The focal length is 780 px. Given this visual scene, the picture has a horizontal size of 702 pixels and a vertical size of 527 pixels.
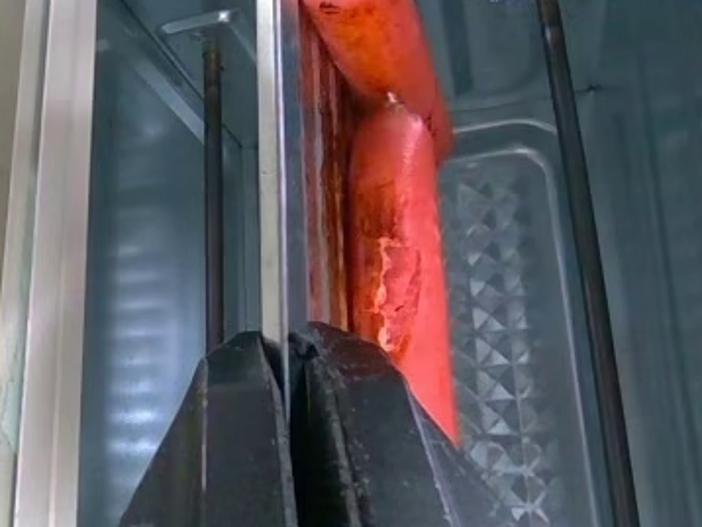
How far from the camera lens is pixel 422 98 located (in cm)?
14.6

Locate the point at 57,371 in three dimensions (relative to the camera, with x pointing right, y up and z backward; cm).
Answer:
(-6.5, -2.4, -16.3)

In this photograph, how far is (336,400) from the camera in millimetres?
73

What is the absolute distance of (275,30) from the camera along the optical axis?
106 millimetres

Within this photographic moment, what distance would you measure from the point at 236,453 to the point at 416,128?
0.290 ft

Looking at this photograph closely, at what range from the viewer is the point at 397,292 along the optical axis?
0.415ft

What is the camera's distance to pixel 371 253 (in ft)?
0.424

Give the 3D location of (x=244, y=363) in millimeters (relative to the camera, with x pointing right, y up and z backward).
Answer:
(-11, -10, -78)

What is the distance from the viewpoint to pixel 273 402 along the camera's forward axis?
0.071 m

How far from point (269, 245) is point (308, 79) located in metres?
0.037

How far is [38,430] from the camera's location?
0.154 m

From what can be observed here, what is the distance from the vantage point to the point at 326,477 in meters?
0.068

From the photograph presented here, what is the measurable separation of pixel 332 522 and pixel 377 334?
0.060 m

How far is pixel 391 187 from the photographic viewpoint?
0.440 ft

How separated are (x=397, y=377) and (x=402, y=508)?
1.7 centimetres

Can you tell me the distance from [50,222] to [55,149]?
17mm

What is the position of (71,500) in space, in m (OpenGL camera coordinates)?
(-0.061, -0.052, -0.160)

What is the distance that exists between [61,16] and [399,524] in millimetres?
161
